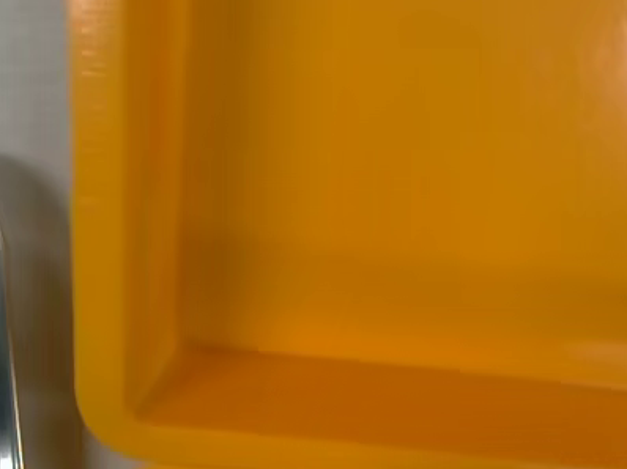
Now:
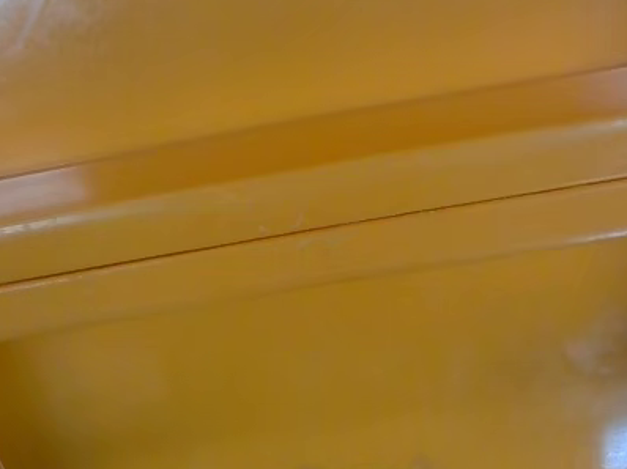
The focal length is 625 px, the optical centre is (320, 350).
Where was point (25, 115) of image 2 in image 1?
[335, 325]
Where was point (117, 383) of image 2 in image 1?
out of view
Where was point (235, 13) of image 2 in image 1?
[510, 306]
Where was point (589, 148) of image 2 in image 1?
out of view
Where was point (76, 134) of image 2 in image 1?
[365, 347]
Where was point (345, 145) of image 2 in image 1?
[584, 439]
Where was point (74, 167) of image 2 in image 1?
[355, 367]
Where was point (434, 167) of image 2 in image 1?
out of view
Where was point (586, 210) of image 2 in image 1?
out of view
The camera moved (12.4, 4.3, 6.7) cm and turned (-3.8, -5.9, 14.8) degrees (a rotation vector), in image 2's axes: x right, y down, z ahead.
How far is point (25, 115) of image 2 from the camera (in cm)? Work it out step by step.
In image 1: (335, 325)
Lens distortion: small
With the camera's turn undone = (335, 325) rotated by (3.8, 5.9, -14.8) degrees = (387, 272)
Shift in x = 387 - 25 = 362 px
Pixels from centre = 387 - 320 = 67 px
Depth = (focal length * move right - pixels from centre * move ahead) / shift = (625 * 12.4 - 67 * 6.7) / 362 = (7750 - 448.9) / 362 = 7301.1 / 362 = 20.2 cm
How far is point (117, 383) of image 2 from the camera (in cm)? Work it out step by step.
In image 1: out of view, so can't triangulate
Estimated depth: about 24.3 cm
